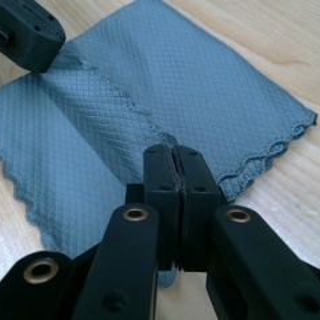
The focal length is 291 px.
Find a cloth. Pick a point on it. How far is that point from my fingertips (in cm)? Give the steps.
Where the fingertips would meet: pixel (168, 176), depth: about 11.2 cm
Cloth: pixel (204, 87), depth: about 14.0 cm
Forward = object depth - fingertip depth = 14.0 - 11.2 = 2.8 cm
Right of the fingertips: about 1.9 cm
Down from the fingertips: about -4.2 cm
Distance = sqrt(forward^2 + right^2 + down^2) = sqrt(2.8^2 + 1.9^2 + (-4.2)^2) = 5.4 cm
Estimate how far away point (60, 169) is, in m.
0.117
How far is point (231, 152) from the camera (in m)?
0.115
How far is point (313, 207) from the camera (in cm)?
11.8
